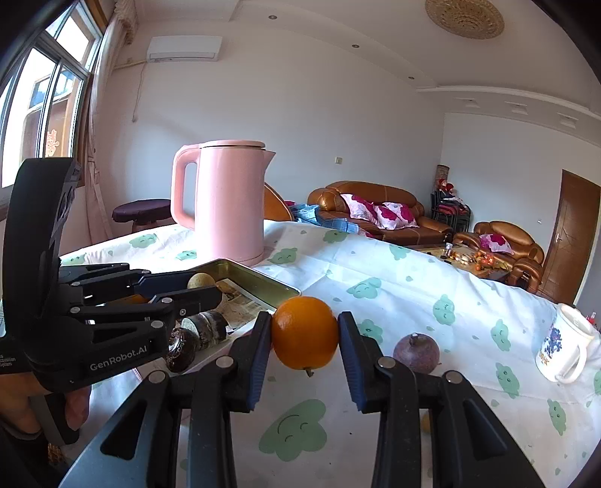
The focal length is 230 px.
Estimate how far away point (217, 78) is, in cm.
178.1
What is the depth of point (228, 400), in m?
0.07
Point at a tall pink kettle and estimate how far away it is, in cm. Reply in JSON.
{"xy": [226, 221], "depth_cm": 38.2}
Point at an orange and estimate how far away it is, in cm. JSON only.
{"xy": [303, 324], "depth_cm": 10.7}
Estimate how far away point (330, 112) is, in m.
2.52
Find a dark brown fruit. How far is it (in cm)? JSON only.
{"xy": [418, 351], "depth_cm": 19.6}
